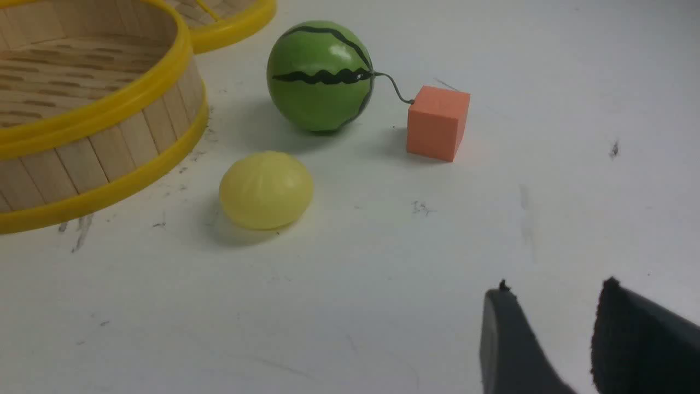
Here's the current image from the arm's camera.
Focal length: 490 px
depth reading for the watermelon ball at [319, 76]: 33.3 cm
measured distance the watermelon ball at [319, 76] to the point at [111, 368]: 21.1 cm
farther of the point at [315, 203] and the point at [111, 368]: The point at [315, 203]
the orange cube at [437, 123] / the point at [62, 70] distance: 30.8 cm
